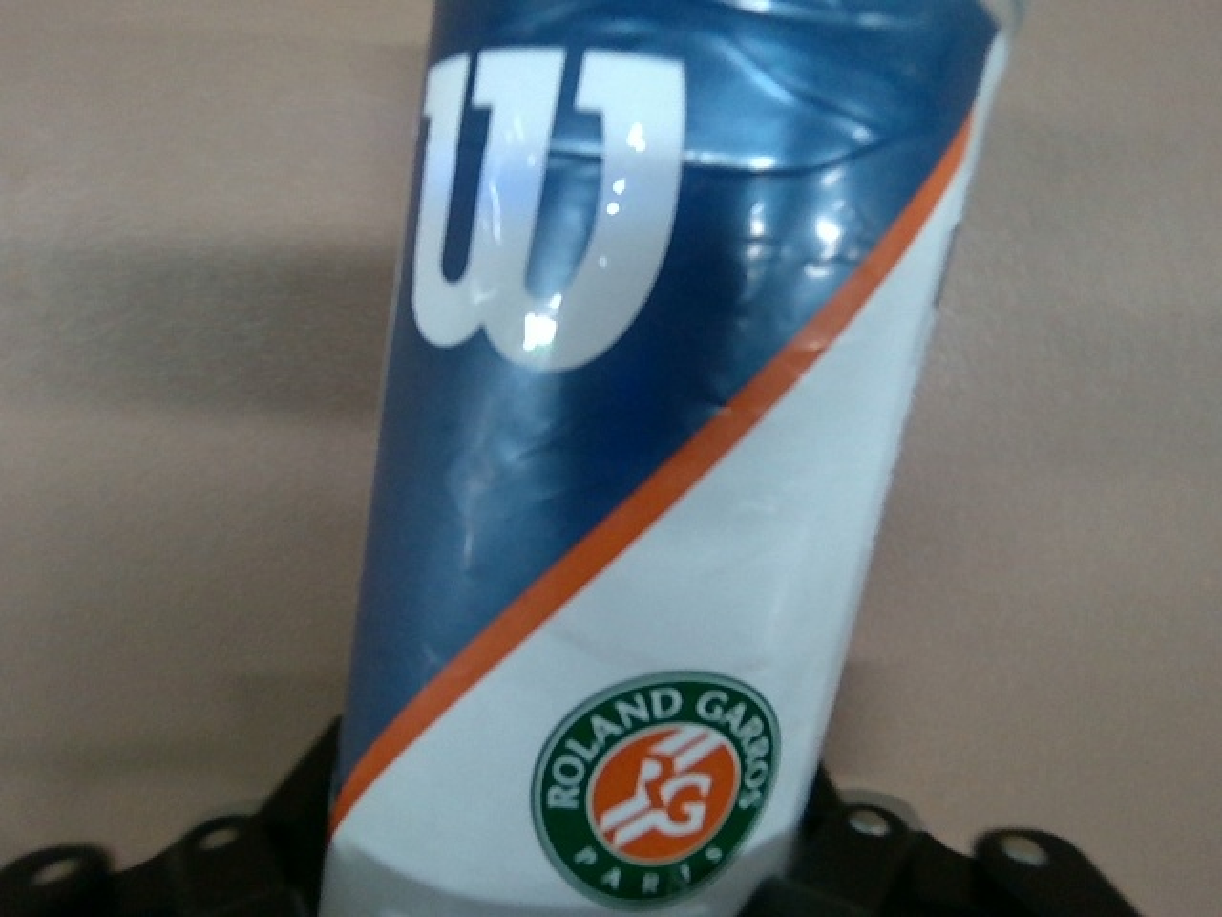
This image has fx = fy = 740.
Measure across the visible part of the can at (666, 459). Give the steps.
True span ~ 6.0 cm
Opposite edges: (381, 422), (885, 489)
Span in the image = sqrt((885 - 381)**2 + (489 - 422)**2) = 508 px
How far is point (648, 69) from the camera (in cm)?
6.9
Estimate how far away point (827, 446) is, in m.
0.078
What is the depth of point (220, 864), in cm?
10.1
